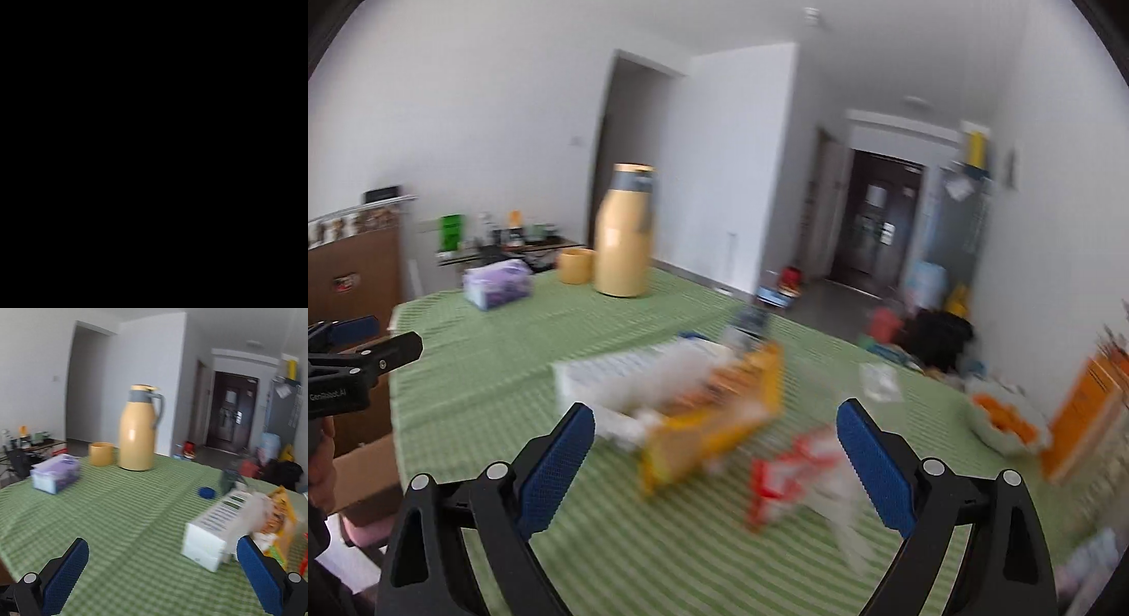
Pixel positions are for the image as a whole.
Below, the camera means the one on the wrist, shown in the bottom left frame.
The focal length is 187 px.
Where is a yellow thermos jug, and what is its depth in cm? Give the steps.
Position in the image: (136, 431)
Endpoints: (119, 424), (156, 431)
Size in pixels = √((156 - 119)² + (431 - 424)²) = 38 px
Actual size ≈ 13.4 cm
Distance = focal length · actual size / size in pixels = 187 · 13.4 / 38 = 65.9 cm
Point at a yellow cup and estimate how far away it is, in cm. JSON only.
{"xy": [101, 453], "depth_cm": 68.9}
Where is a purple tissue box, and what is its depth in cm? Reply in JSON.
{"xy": [55, 473], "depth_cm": 47.1}
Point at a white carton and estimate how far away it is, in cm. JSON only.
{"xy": [212, 529], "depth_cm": 29.9}
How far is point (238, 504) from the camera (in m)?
0.386
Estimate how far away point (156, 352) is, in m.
2.626
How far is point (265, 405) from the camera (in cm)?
418.4
